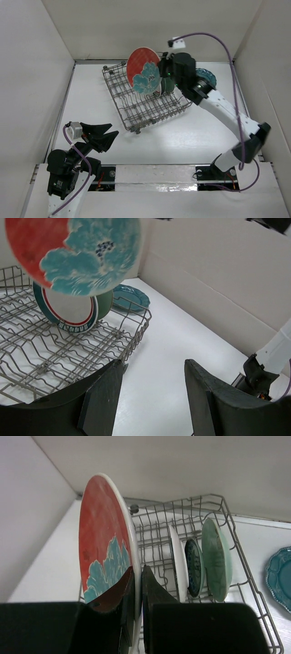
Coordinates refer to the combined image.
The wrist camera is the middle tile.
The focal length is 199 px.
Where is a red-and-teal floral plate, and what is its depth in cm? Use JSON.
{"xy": [73, 247], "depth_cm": 33.4}
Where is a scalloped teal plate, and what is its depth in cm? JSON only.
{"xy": [129, 297], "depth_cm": 85.9}
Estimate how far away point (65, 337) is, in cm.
56.3
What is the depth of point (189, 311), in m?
1.00
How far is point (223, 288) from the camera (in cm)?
85.6
